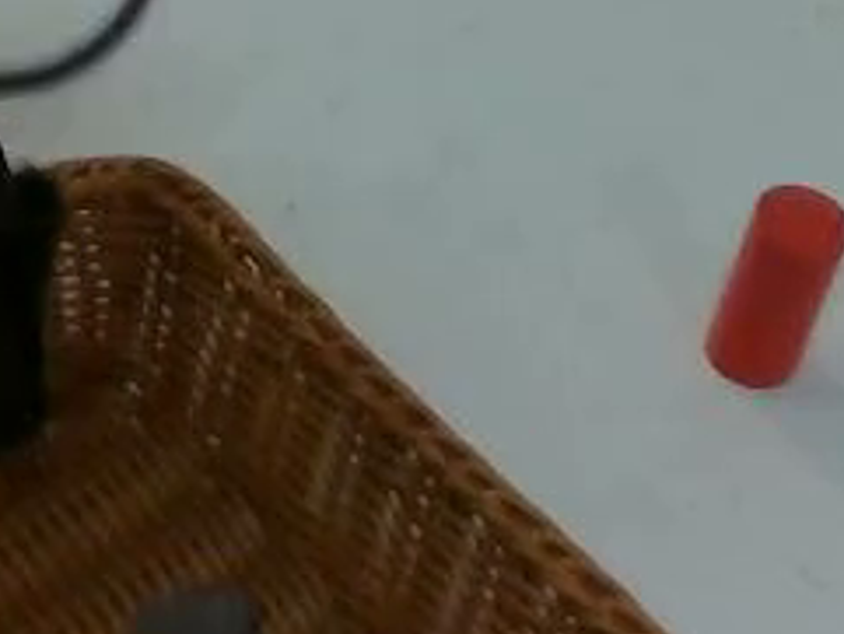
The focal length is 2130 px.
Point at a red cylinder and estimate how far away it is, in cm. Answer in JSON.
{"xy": [800, 229], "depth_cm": 61.9}
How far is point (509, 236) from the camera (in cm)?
69.0
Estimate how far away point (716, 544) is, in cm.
61.1
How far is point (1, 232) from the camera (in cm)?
53.4
